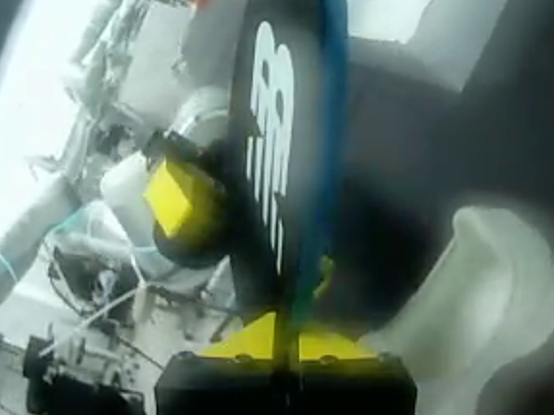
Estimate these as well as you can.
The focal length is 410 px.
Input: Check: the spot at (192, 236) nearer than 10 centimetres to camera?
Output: Nope
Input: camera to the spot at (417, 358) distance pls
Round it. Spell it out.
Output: Twenty-five centimetres
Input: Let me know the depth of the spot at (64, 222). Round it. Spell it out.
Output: Sixty-nine centimetres
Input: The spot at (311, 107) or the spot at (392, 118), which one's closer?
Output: The spot at (311, 107)
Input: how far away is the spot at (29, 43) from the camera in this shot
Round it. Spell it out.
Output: Three hundred sixty-two centimetres
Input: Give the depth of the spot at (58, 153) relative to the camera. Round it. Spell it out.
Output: One hundred seventy-seven centimetres
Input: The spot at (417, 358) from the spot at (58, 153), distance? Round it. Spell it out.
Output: One hundred ninety-four centimetres
